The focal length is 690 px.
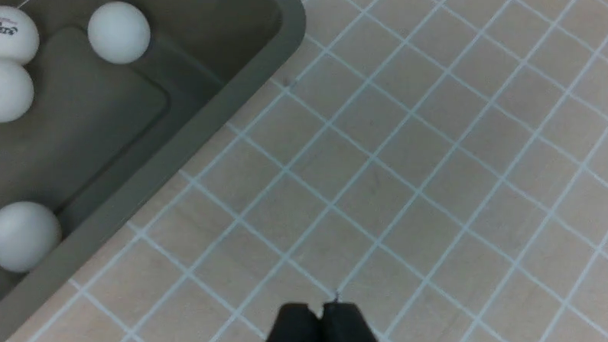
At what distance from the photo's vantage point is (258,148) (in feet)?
1.534

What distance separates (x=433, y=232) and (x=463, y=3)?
199 millimetres

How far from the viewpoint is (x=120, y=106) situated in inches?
18.36

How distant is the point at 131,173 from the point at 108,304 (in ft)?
0.282

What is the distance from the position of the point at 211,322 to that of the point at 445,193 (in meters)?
0.179

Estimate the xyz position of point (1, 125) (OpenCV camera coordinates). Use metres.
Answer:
(-0.196, -0.030, 0.449)

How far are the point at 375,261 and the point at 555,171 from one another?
0.498 ft

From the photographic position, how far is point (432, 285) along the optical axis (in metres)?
0.440

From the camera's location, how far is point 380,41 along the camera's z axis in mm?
520

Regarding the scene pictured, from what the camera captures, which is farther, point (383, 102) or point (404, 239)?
point (383, 102)

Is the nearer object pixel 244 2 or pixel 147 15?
pixel 244 2

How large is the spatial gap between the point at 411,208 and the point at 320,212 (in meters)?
0.062

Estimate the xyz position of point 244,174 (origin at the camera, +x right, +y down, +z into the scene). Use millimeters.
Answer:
(-40, 3, 457)

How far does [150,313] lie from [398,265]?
15.7 centimetres

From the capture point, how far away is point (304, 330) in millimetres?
102

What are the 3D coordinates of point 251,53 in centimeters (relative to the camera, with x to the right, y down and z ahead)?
(-3.4, -7.6, 45.2)

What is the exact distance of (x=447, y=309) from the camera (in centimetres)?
43.4

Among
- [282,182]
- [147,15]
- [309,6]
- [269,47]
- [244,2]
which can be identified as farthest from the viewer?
[309,6]

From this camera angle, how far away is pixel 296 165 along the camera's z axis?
465 millimetres

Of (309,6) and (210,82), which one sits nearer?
(210,82)

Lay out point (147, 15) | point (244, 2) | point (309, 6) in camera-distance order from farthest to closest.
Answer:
point (309, 6) → point (147, 15) → point (244, 2)

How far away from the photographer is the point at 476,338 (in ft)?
1.405

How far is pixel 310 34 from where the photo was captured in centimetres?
51.6
